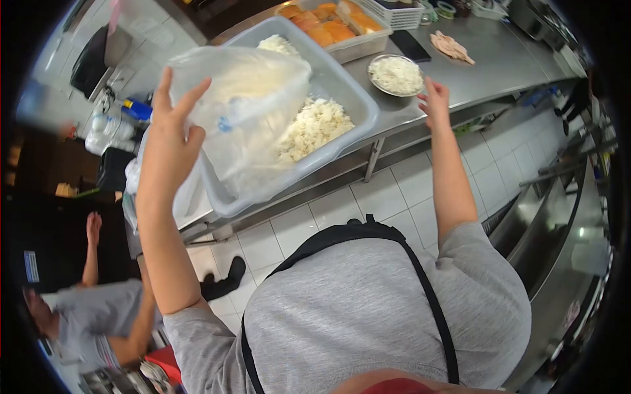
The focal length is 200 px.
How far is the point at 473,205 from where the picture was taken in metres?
0.26

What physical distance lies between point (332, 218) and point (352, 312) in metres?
1.13

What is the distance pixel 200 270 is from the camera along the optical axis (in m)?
1.45

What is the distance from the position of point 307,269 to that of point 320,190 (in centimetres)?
109.7

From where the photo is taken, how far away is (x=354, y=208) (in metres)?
1.28

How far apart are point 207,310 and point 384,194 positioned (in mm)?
1201

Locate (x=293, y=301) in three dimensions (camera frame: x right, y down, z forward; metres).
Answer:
(-0.022, 0.104, 0.188)

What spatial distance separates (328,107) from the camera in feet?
1.47

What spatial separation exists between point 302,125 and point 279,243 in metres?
1.07

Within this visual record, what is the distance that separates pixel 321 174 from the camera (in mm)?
834

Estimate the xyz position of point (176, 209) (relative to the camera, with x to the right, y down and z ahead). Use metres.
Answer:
(-0.444, 0.030, 0.539)

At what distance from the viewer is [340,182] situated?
1243 millimetres

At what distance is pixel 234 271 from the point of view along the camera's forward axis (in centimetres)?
141.6

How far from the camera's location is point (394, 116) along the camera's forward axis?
443 mm

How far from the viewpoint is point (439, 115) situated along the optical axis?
0.30 meters

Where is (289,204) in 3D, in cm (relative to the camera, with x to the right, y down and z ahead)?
(-17.4, 2.9, 136.3)

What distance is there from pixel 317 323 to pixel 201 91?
26.8cm
